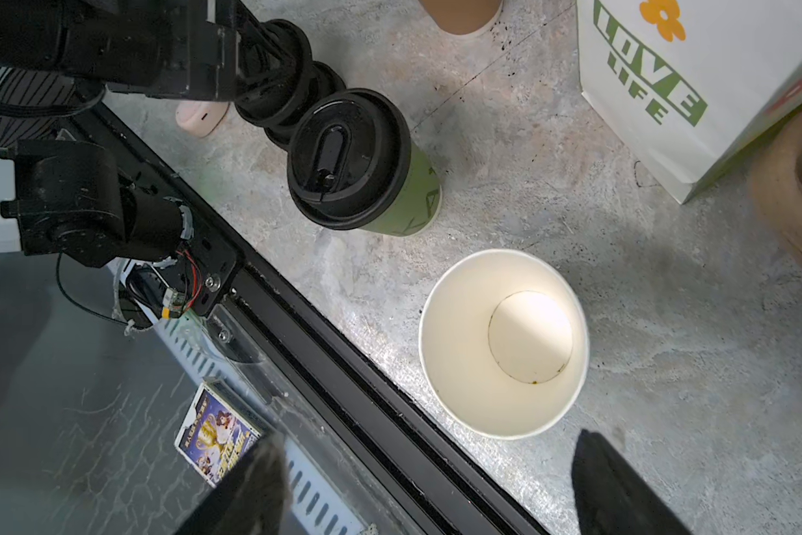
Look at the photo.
**Question:** To approach the black sip lid from the side facing the cup, do I come in from the left or right, in the camera view?
**Answer:** Right.

**Question:** If something is placed just left of the cup in the picture, is it on the side of the cup that faces the black sip lid?
**Answer:** Yes.

